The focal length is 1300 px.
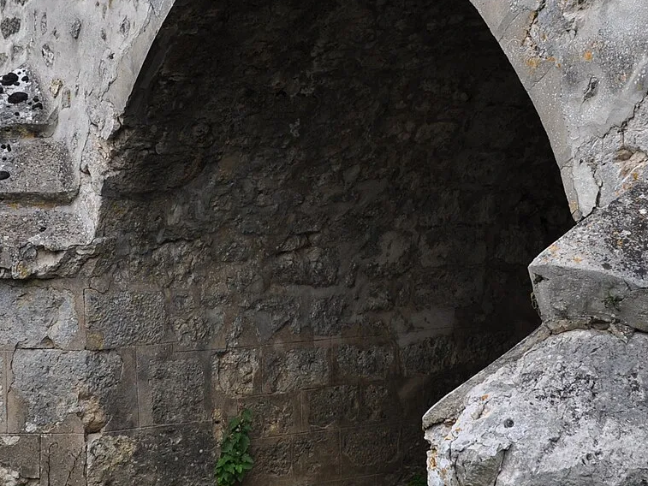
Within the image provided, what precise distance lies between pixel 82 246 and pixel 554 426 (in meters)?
3.43

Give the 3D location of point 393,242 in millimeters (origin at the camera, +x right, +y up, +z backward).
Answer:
(308, 5, -5852)

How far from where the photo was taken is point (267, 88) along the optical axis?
16.6ft

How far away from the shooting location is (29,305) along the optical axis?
519 centimetres

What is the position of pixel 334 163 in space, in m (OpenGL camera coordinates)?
(0.04, 0.34, -5.48)

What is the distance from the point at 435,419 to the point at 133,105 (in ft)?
9.69

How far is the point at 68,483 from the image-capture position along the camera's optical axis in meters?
5.24

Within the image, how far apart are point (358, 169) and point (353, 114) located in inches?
12.0

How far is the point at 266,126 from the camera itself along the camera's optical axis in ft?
17.2

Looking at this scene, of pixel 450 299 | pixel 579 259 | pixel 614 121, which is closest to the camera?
pixel 579 259

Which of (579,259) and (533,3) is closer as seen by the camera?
(579,259)

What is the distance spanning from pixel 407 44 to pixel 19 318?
1905mm

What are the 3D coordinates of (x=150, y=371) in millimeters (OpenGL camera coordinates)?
(-719, -530, -5351)

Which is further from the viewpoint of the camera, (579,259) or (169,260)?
(169,260)

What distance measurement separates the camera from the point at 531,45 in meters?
3.07

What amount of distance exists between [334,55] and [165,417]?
1.66 meters

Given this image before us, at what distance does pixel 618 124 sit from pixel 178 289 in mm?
2884

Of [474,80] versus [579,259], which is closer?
[579,259]

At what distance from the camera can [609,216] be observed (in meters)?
2.18

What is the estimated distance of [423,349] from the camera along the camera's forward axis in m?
6.06

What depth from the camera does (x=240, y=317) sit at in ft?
18.2

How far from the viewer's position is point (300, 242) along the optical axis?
222 inches

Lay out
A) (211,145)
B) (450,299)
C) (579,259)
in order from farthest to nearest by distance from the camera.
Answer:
(450,299) → (211,145) → (579,259)
